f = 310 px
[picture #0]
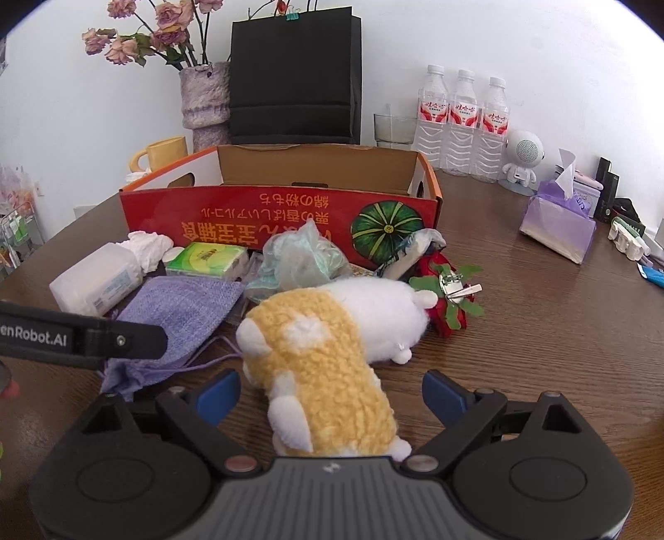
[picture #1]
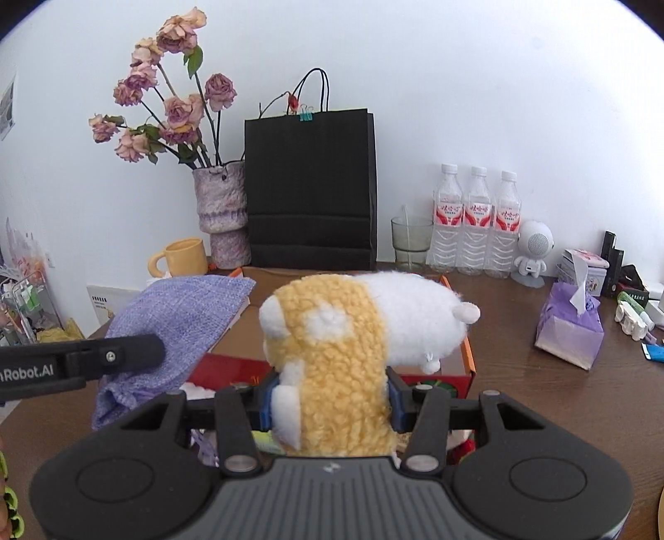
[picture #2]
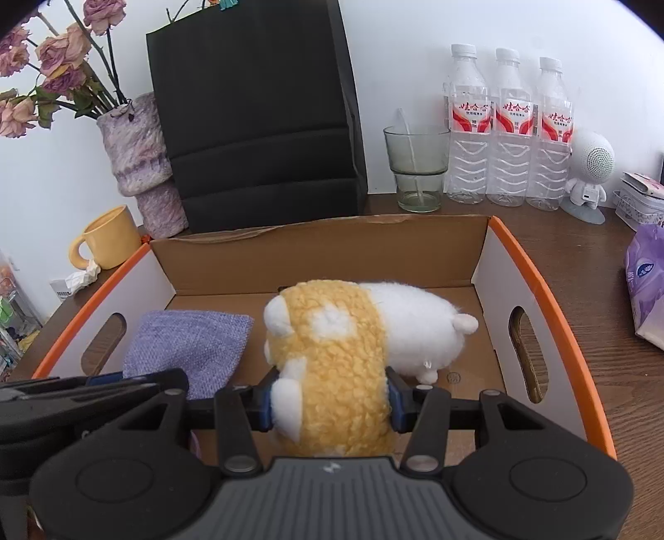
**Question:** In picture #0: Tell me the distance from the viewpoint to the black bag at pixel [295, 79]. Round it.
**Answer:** Depth: 47 cm.

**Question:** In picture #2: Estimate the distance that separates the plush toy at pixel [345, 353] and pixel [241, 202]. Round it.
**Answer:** Somewhere around 33 cm.

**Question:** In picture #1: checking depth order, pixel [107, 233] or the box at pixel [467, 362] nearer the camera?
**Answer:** The box at pixel [467, 362] is in front.

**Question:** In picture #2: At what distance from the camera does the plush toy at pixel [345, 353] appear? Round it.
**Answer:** It's about 12 cm away.

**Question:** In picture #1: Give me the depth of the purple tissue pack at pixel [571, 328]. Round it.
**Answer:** Looks like 33 cm.

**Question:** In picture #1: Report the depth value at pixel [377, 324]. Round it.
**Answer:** It's 13 cm away.

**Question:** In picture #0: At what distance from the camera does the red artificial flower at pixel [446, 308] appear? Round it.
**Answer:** Roughly 20 cm from the viewpoint.

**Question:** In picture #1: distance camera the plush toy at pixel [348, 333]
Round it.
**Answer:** The depth is 12 cm.

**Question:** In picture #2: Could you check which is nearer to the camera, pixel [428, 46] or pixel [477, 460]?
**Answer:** That's pixel [477, 460].

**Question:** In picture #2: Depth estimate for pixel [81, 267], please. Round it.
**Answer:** Close to 41 cm.

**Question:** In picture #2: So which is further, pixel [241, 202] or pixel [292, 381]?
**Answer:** Pixel [241, 202].

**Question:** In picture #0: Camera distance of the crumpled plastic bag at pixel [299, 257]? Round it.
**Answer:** Looks like 21 cm.

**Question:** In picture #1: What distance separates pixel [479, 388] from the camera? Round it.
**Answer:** It's 33 cm away.

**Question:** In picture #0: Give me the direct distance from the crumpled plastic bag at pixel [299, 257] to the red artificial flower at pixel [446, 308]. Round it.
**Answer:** That's roughly 11 cm.

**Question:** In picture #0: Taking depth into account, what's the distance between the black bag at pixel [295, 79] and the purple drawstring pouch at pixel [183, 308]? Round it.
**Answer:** 50 cm

